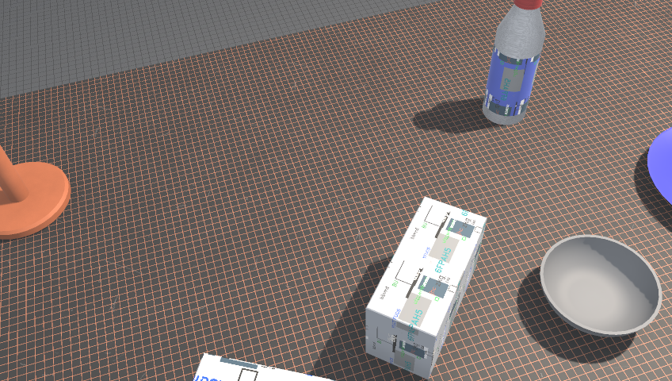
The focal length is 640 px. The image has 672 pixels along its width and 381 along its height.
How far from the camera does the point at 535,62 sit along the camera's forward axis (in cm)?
72.2

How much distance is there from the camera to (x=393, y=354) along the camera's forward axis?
0.575m

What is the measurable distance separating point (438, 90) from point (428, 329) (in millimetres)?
402

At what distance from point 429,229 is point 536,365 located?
0.519 ft

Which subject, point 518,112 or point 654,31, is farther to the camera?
point 654,31

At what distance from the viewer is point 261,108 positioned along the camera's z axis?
82.5 centimetres

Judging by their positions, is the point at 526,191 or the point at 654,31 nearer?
the point at 526,191

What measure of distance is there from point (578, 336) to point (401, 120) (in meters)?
0.334

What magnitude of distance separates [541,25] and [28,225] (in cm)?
60.1

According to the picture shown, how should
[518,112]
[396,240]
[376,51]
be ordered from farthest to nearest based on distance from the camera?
[376,51] > [518,112] > [396,240]

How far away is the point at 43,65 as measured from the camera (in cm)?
212.3

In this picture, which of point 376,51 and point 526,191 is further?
point 376,51

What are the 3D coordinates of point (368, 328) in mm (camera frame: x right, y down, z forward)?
(29, 121, 561)

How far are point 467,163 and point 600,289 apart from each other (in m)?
0.205

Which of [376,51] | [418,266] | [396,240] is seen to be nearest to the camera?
[418,266]

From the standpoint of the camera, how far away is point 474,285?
2.109 feet

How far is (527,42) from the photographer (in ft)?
2.283

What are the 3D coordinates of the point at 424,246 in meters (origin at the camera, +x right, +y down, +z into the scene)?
(0.079, 0.050, 0.574)

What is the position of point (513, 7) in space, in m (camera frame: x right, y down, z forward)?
(0.192, -0.198, 0.693)

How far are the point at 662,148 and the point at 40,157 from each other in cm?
73.6

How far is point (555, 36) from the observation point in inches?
35.35

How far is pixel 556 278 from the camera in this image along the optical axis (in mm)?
635

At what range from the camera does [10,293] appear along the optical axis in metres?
0.657
